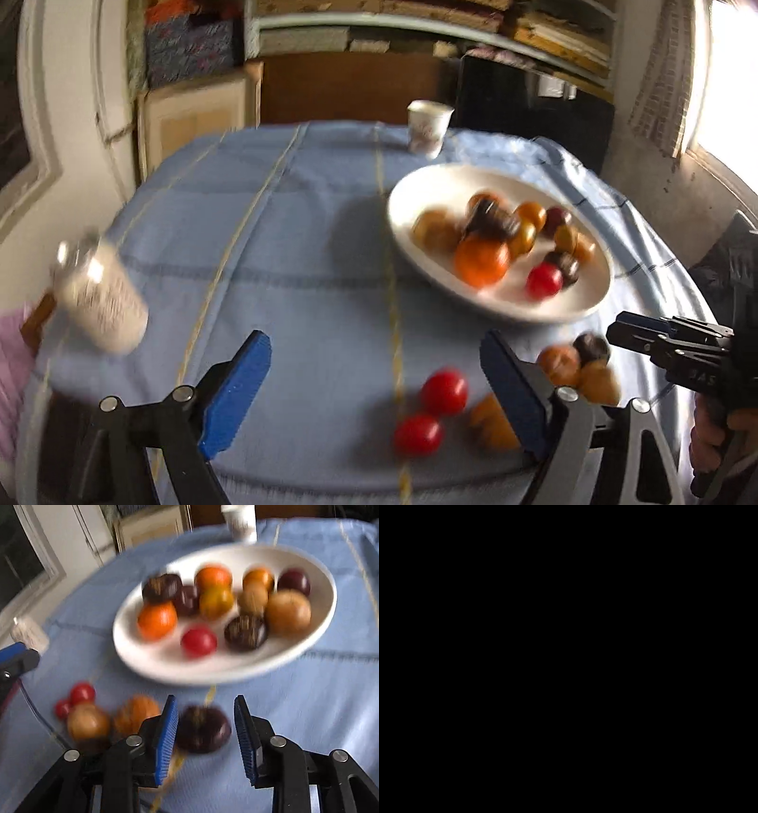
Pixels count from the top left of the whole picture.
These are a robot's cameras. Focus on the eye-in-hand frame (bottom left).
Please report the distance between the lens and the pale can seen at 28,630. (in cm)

32.2 centimeters

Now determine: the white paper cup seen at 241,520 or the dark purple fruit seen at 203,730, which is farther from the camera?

the white paper cup

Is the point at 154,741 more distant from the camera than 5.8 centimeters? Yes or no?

yes

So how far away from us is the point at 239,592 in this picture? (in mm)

258 millimeters

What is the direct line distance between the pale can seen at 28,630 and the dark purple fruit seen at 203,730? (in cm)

38.6 centimeters

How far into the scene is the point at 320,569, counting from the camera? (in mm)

191 millimeters

